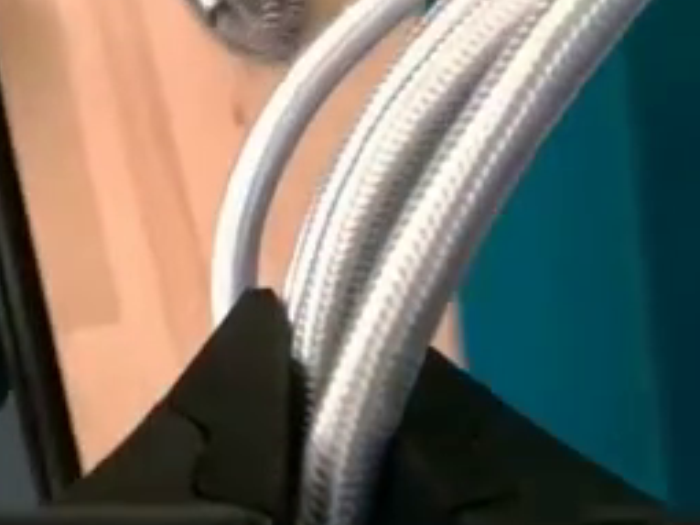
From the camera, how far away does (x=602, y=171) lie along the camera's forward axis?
0.664ft

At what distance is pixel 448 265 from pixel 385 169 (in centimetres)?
1.5

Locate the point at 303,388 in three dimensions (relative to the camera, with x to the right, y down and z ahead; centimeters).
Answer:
(-0.5, 1.1, 8.4)

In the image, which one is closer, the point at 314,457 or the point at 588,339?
the point at 314,457

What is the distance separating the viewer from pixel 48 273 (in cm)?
34.3

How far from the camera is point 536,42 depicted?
7.7 cm

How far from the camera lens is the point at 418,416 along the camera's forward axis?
0.08m

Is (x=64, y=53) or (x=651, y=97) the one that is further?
(x=64, y=53)

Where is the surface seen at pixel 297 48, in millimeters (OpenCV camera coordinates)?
(-15, -61, 250)

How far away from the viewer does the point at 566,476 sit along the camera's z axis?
0.07 meters

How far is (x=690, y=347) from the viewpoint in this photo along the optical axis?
20.3 centimetres

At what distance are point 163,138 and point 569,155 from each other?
0.14 meters

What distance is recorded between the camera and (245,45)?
10.00 inches

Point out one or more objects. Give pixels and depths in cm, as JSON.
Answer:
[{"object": "white coil", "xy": [317, 306], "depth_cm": 8.7}]

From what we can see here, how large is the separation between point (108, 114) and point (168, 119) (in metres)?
0.03

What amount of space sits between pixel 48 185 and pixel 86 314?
53mm

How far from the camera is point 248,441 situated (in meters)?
0.07

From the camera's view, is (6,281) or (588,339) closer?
(588,339)
